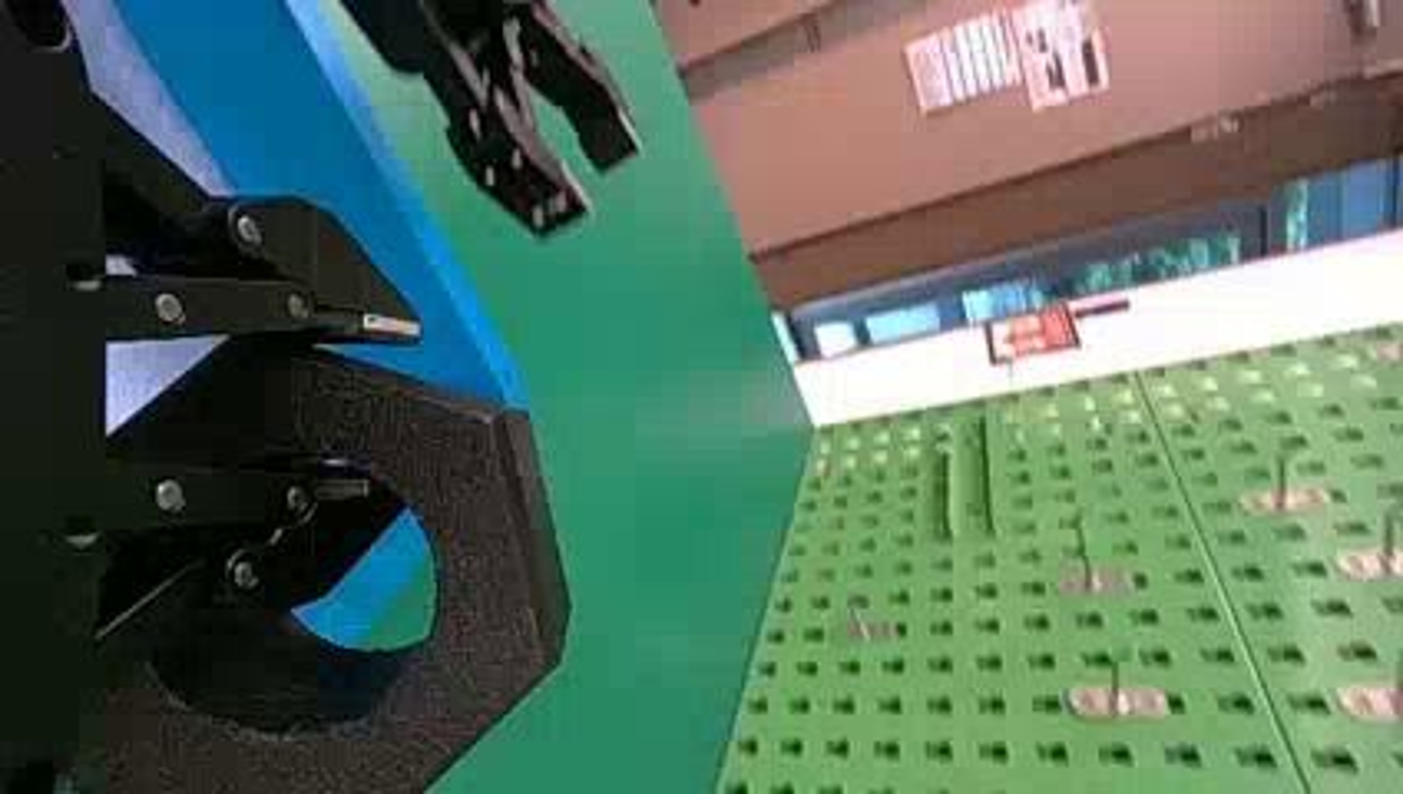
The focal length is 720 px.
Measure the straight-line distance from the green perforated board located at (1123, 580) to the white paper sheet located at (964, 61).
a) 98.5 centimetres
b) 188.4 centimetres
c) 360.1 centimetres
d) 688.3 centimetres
b) 188.4 centimetres
